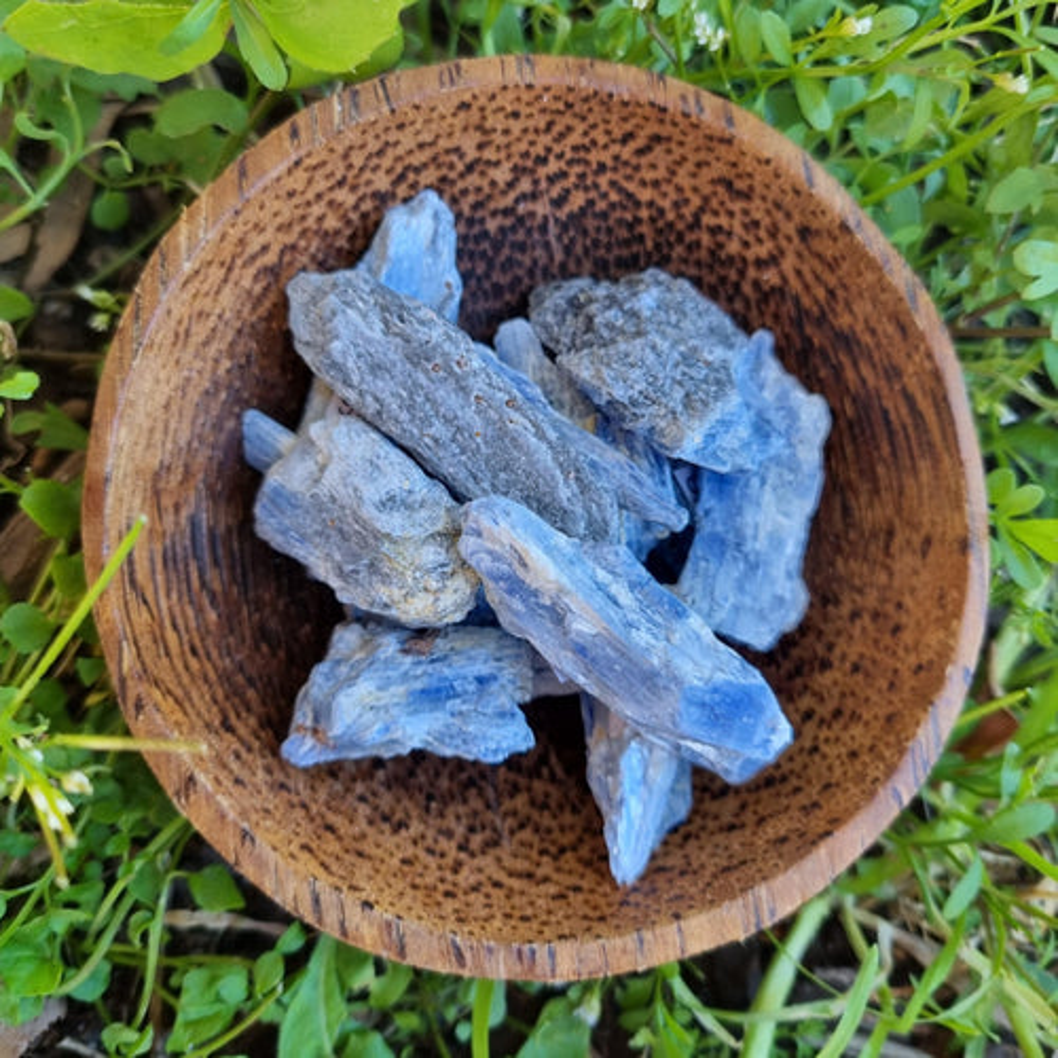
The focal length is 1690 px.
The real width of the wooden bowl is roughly 12 centimeters.
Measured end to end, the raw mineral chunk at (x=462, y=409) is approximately 6 centimeters.
